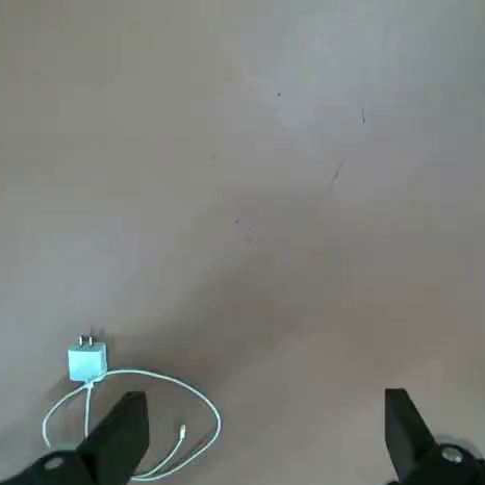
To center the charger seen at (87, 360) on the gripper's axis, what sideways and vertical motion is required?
9.9 inches to the left, then 4.9 inches down
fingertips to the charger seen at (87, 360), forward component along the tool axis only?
Roughly 13.3 inches
